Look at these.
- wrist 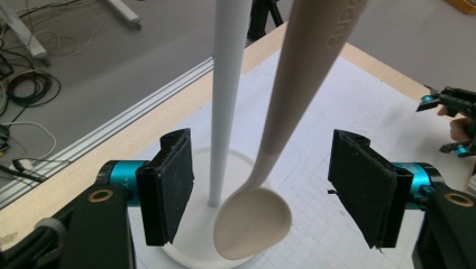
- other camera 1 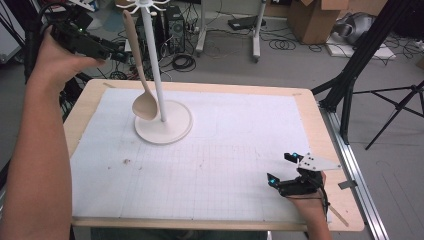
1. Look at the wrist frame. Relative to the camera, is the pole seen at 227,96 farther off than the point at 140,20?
nope
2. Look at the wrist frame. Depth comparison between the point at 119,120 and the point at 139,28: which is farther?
the point at 139,28
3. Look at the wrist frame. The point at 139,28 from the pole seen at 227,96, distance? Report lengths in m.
1.71m
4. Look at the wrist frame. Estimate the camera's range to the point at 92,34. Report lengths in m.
1.53m
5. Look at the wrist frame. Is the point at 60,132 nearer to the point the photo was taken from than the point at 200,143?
nope
